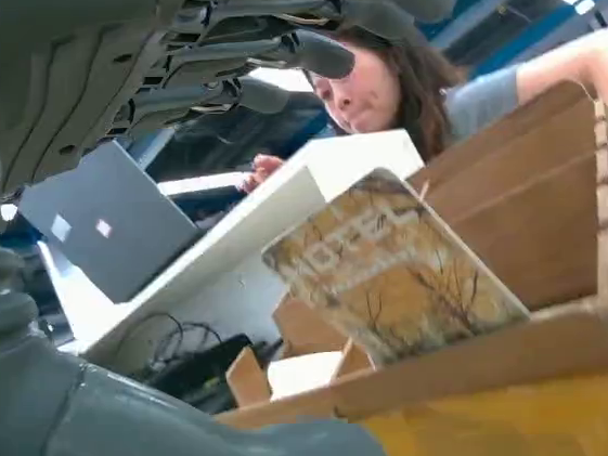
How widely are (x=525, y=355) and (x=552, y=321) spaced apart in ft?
0.037

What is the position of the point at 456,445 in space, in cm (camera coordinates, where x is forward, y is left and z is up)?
(12.2, -4.1, -5.9)

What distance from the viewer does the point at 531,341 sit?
102 millimetres

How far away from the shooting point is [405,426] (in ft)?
0.430

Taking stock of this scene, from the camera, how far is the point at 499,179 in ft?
0.685

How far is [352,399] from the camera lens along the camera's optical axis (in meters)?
0.141

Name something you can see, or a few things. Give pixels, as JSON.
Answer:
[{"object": "yellow-brown patterned card", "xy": [389, 266]}, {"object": "box", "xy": [552, 222]}]

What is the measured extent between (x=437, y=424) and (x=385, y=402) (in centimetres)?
1.6

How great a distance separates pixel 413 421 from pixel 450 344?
0.027 meters

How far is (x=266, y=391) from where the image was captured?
224 mm

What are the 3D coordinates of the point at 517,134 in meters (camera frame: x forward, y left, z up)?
(0.204, -0.096, 0.042)

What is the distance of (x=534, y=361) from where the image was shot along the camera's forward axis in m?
0.103

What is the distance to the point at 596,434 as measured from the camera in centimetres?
9.9

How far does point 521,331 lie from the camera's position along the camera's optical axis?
0.103m

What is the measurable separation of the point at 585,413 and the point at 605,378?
0.034ft
